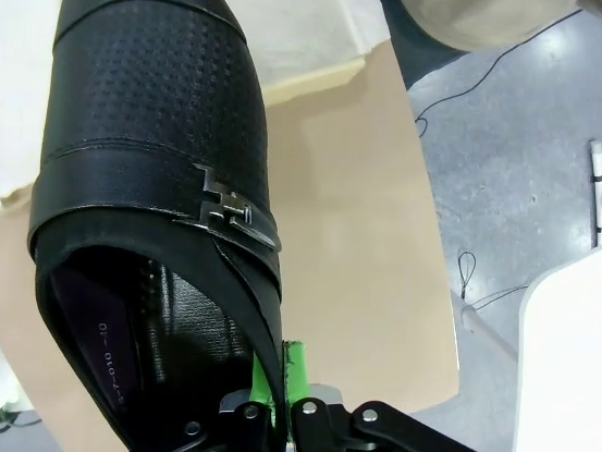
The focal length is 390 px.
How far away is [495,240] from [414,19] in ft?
3.664

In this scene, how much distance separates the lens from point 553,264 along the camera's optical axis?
142.3 centimetres

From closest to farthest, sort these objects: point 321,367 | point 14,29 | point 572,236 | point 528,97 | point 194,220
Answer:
1. point 194,220
2. point 14,29
3. point 321,367
4. point 528,97
5. point 572,236

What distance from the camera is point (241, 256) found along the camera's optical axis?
11.0 cm

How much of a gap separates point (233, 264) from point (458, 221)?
1.392m

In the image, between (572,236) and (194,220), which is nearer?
(194,220)

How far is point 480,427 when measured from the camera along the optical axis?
155.4cm

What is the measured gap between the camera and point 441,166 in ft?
4.322

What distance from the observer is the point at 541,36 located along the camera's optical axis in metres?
1.231

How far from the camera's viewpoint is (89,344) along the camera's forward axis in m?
0.107

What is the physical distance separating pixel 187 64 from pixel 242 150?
34mm

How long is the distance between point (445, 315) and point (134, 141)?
426 mm

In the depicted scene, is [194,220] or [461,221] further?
[461,221]

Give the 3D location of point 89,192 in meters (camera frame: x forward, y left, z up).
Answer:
(0.089, 0.053, 0.009)

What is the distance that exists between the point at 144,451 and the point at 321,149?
0.345 m

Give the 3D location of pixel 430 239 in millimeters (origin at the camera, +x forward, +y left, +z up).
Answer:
(422, -143, -14)

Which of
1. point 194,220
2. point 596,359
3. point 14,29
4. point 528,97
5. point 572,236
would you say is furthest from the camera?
point 572,236

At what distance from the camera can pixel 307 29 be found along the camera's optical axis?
11.91 inches

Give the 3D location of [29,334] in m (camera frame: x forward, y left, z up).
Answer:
(0.420, 0.354, -0.141)

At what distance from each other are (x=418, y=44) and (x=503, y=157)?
96.2 cm

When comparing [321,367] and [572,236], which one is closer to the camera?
[321,367]

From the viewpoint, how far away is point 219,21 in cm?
12.9

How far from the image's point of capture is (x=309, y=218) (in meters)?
0.409
